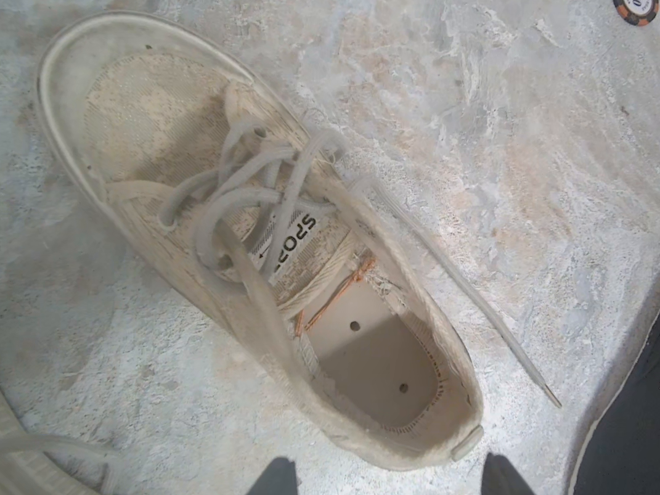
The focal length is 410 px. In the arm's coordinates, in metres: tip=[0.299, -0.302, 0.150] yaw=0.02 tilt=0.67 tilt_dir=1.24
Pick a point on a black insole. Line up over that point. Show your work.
Black insole: pixel (641, 446)
Going straight down, the gripper lands at: (325, 374)
Gap right in the image: about 0.202 m
Gap up in the image: about -0.049 m
Image right, in the arm's axes = (cos(yaw), sin(yaw)) = (cos(0.02), sin(0.02)) = (1.000, 0.020)
Image up, in the arm's axes = (-sin(yaw), cos(yaw)) = (-0.020, 1.000)
Move = gap right * image right + gap up * image up = 0.202 * (1.000, 0.020) + (-0.049) * (-0.020, 1.000) = (0.203, -0.045) m
New position = tip + move = (0.299, -0.302) + (0.203, -0.045) = (0.502, -0.347) m
Length of the move = sqrt(0.203^2 + (-0.045)^2) = 0.208 m
Already lined up (within 0.02 m)? 0.208 >= 0.02, so no
